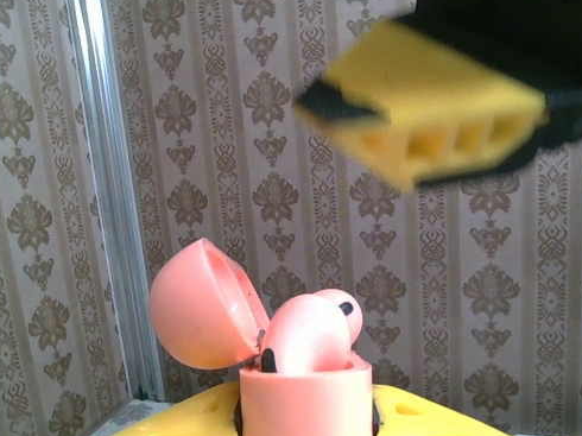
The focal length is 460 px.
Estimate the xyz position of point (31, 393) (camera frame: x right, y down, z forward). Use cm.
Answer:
(-32.9, 22.3, 57.6)

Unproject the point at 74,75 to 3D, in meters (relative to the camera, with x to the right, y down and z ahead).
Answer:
(-0.312, -0.205, 0.679)

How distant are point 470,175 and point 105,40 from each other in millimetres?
694

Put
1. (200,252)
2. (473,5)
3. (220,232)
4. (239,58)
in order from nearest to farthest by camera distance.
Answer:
(200,252), (473,5), (239,58), (220,232)

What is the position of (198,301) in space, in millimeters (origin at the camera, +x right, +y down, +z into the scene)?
(-13, 12, 67)

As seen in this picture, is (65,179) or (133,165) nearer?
(65,179)

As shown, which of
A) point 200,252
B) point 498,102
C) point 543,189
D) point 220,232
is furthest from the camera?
point 220,232

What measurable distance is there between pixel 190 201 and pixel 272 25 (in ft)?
0.894

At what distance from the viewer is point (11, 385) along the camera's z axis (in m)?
0.550

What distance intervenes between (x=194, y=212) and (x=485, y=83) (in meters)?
0.614

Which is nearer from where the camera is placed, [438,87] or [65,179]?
[438,87]

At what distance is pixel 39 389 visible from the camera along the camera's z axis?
0.588 meters

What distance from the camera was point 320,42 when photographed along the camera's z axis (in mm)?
608

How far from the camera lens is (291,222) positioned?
65.5 centimetres

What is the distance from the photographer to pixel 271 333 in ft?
0.235

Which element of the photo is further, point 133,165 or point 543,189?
point 133,165

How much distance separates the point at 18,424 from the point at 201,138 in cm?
43.9

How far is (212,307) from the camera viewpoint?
6.7 centimetres

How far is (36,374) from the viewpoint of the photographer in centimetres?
58.4

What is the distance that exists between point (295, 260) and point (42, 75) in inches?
16.58

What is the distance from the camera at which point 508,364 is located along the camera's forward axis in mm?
589

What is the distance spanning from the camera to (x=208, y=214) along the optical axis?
2.277 ft

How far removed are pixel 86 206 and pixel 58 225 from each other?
0.195 feet
